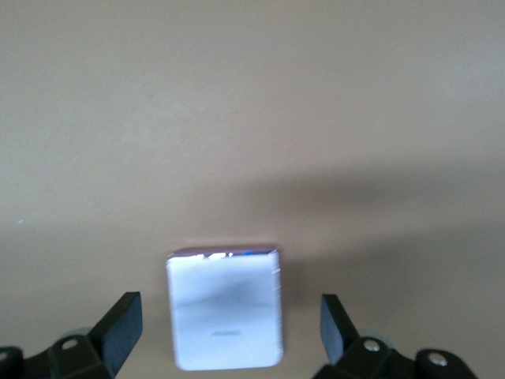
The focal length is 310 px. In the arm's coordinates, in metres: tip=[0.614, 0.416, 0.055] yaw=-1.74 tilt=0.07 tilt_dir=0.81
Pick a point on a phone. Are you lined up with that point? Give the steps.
Phone: at (223, 288)
Spot straight below the gripper: (241, 274)
Gap right in the picture ≈ -0.012 m
Gap up in the picture ≈ -0.010 m
Picture right, in the arm's axes = (cos(yaw), sin(yaw)) = (cos(-1.74), sin(-1.74)) = (-0.168, -0.986)
Picture up, in the arm's axes = (-sin(yaw), cos(yaw)) = (0.986, -0.168)
Move = gap right · picture right + gap up · picture up = -0.012 · (-0.168, -0.986) + (-0.010) · (0.986, -0.168) = (-0.008, 0.014) m
Goal = tip + move = (0.614, 0.416) + (-0.008, 0.014) = (0.606, 0.430) m
Distance to move = √((-0.008)² + 0.014²) = 0.016 m
Lined up (within 0.02 m)? 0.016 < 0.02, so yes
